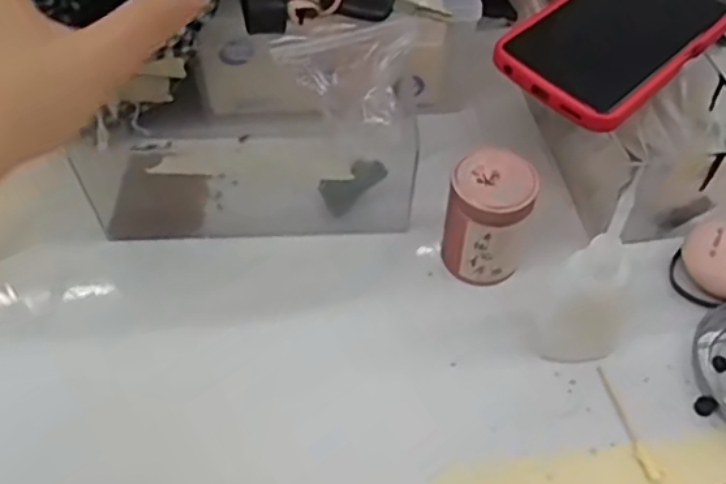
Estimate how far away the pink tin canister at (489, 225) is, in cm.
39.2
